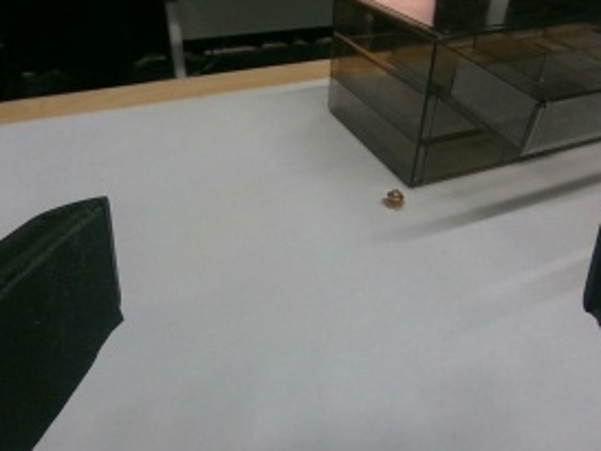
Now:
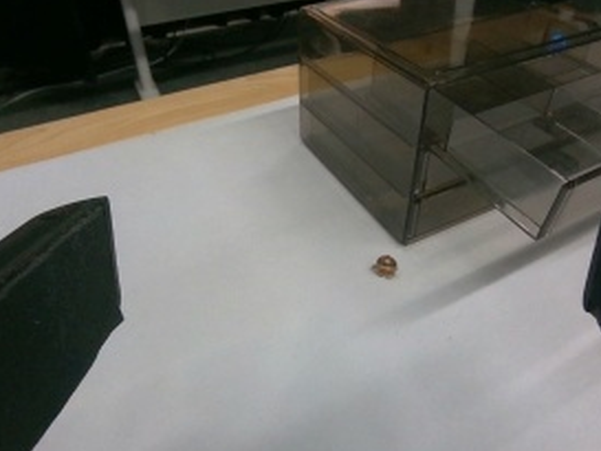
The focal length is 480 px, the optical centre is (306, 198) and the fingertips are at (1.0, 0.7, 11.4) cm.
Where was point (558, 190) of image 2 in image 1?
[532, 109]
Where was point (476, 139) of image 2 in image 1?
[475, 89]
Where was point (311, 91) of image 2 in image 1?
[340, 58]
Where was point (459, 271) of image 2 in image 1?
[458, 209]
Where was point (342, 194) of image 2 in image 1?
[361, 150]
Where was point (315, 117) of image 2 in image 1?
[343, 85]
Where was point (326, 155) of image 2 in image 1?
[350, 121]
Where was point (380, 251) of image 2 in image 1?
[391, 187]
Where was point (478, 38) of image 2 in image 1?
[484, 17]
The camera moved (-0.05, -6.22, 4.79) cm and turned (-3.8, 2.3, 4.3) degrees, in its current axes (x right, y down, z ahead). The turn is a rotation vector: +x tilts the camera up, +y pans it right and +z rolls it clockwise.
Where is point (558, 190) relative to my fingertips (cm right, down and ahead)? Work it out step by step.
In image 1: (532, 109)
Lens distortion: small
Corrected for the turn = (532, 109) rotated by (3.8, -2.3, -4.3) degrees = (504, 61)
Parallax in y = 61 - 190 = -129 px
Pixels from centre = 61 - 198 = -137 px
Depth = (focal length * move down - pixels from centre * move ahead) / parallax = (480 * (-6.22) - (-137) * 4.79) / (-129) = (-2985.6 - (-656.23)) / (-129) = -2329.37 / (-129) = 18.1 cm
Right of the camera = (x - centre x) * depth / focal length = (558 - 306) * 18.1 / 480 = 9.5 cm
Down from the camera = (y - centre y) * depth / focal length = (190 - 198) * 18.1 / 480 = -0.3 cm
From the fingertips = (right, down, depth) - fingertips = (9.5, -0.3, 18.1) - (1.0, 0.7, 11.4) = (8.5, -1.0, 6.7) cm
Between the fingers? no
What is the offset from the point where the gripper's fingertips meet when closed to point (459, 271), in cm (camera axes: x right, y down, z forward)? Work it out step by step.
In image 1: (458, 209)
Lens distortion: small
Corrected for the turn = (458, 209) rotated by (3.8, -2.3, -4.3) degrees = (436, 167)
Parallax in y = 167 - 271 = -104 px
Pixels from centre = 167 - 198 = -31 px
Depth = (focal length * move down - pixels from centre * move ahead) / parallax = (480 * (-6.22) - (-31) * 4.79) / (-104) = (-2985.6 - (-148.49)) / (-104) = -2837.11 / (-104) = 27.3 cm
Right of the camera = (x - centre x) * depth / focal length = (459 - 306) * 27.3 / 480 = 8.7 cm
Down from the camera = (y - centre y) * depth / focal length = (271 - 198) * 27.3 / 480 = 4.2 cm
From the fingertips = (right, down, depth) - fingertips = (8.7, 4.2, 27.3) - (1.0, 0.7, 11.4) = (7.7, 3.5, 15.9) cm
Between the fingers? no
